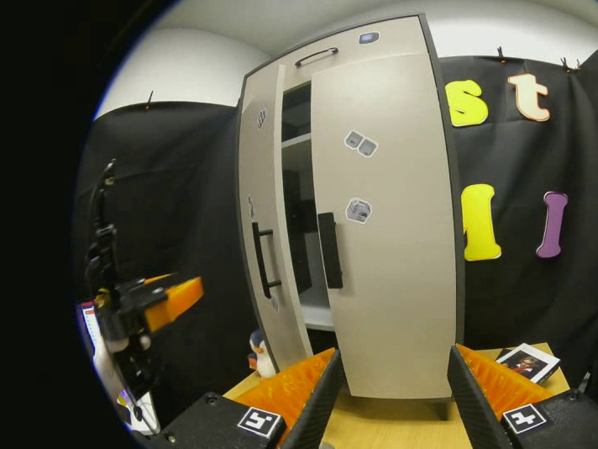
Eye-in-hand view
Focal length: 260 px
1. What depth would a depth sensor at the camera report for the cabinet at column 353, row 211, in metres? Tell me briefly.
Roughly 0.432 metres from the viewpoint.
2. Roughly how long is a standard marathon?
About 42 kilometres
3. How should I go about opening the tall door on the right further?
Pull its black handle gently
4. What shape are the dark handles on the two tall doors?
Long, straight vertical bars
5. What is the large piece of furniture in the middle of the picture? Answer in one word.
Cabinet
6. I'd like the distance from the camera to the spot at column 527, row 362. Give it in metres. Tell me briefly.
About 0.338 metres.
